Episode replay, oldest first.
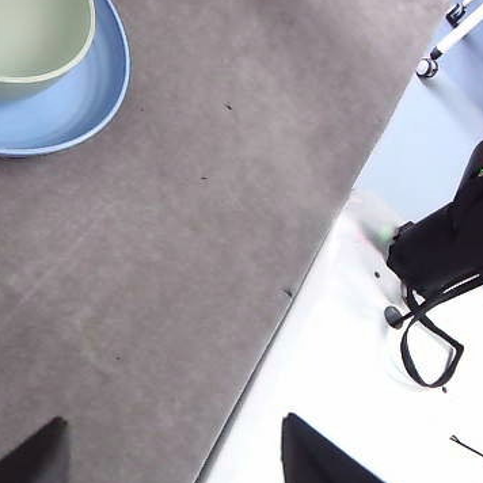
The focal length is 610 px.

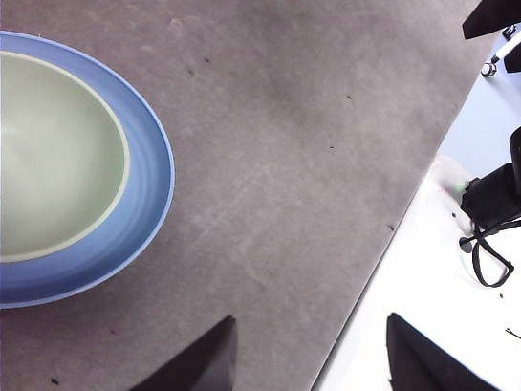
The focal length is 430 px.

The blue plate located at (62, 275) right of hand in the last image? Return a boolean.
False
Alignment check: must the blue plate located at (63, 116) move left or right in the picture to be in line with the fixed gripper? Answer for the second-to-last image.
Right.
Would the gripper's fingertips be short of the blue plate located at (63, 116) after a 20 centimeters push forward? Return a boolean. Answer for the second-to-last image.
True
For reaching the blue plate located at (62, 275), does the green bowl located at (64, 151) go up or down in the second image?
Down.
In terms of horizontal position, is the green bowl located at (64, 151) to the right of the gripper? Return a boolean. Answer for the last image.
False
